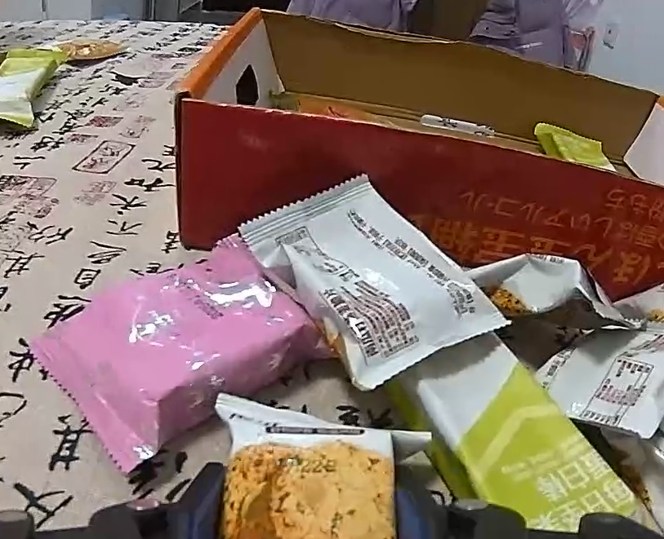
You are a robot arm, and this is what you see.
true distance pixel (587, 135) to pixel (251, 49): 276 mm
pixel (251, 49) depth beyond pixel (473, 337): 172 mm
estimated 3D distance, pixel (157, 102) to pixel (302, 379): 297 mm
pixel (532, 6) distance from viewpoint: 1146 mm
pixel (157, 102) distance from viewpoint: 428 mm
